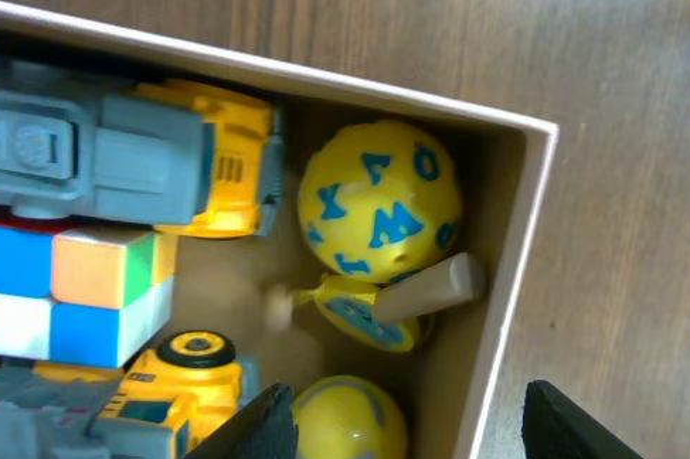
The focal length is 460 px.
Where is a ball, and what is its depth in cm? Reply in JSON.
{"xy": [379, 191], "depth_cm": 16.0}
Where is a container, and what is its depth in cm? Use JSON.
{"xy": [414, 374], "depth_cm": 23.7}
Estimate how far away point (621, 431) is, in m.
0.264
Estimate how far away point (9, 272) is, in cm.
16.2
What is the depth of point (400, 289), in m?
0.171
